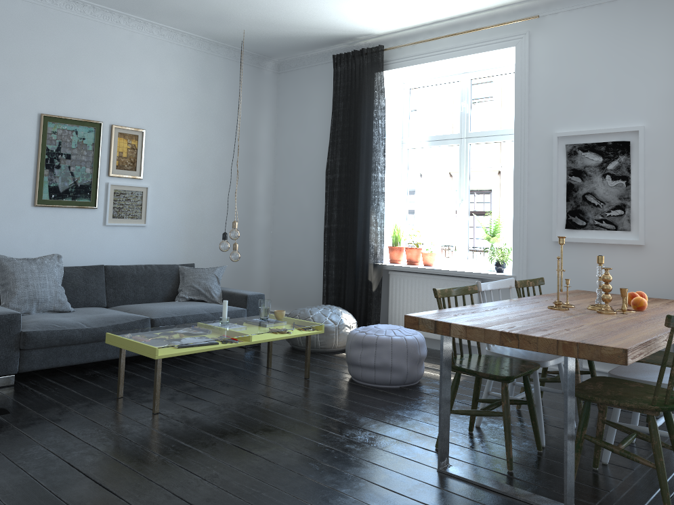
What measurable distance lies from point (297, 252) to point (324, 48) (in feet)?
7.64

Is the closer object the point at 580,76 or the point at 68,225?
the point at 580,76

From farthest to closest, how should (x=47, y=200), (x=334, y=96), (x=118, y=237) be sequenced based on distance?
(x=334, y=96), (x=118, y=237), (x=47, y=200)

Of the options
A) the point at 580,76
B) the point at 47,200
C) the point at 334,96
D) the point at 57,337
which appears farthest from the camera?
the point at 334,96

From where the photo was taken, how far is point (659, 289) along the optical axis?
14.4 ft

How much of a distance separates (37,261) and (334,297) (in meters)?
2.85

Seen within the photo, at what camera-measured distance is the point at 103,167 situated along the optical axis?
5.60m

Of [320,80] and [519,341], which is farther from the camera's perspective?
[320,80]

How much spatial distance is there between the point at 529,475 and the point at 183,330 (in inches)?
337

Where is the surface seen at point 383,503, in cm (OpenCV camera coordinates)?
(19, 103, 260)

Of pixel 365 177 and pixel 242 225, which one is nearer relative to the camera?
pixel 365 177

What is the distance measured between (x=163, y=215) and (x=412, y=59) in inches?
117

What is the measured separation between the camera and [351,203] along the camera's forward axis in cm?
616

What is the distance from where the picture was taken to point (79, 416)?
11.6 feet

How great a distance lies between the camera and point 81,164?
545 centimetres

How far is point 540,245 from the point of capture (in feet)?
16.3

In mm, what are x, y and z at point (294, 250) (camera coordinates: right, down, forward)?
(-494, -25, 6951)

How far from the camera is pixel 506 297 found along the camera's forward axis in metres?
5.31

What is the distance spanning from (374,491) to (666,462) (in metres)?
1.56

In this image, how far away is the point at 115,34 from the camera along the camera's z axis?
5.57 meters

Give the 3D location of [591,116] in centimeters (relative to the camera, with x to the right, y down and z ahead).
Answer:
(202, -108, 465)

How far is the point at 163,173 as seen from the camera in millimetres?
6080

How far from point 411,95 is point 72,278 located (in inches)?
151
